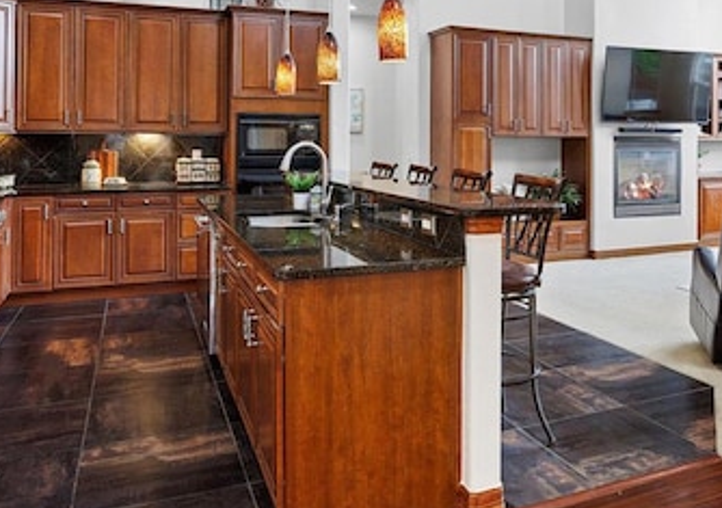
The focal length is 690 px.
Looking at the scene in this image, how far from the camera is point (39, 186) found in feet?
19.5

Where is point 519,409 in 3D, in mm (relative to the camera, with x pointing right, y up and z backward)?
(778, -740, -3355)

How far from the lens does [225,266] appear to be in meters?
3.44

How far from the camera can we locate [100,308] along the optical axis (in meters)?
5.68

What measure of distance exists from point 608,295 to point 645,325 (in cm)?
98

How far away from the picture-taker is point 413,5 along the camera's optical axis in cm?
708

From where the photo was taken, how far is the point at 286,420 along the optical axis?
7.41 feet

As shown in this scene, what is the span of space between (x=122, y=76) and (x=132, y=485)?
4074 millimetres

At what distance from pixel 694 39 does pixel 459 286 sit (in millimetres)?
7325

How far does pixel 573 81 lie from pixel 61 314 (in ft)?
17.7

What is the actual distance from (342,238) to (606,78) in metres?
5.50

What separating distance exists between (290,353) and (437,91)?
5.38m

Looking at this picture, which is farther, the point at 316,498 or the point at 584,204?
the point at 584,204

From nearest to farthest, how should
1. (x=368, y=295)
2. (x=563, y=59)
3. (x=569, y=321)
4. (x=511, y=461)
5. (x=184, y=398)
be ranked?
1. (x=368, y=295)
2. (x=511, y=461)
3. (x=184, y=398)
4. (x=569, y=321)
5. (x=563, y=59)

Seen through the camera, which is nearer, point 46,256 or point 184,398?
point 184,398

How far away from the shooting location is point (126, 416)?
3.51 meters

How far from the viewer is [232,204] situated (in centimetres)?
427

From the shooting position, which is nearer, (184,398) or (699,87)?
(184,398)

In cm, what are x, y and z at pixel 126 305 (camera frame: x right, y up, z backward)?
(-177, -37, -573)

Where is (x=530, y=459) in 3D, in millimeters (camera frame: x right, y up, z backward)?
(696, -819, -2829)

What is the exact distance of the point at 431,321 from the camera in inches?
91.8

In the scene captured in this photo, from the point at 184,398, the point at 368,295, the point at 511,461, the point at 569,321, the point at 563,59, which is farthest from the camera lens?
the point at 563,59

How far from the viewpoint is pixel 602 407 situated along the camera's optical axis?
3.31 meters
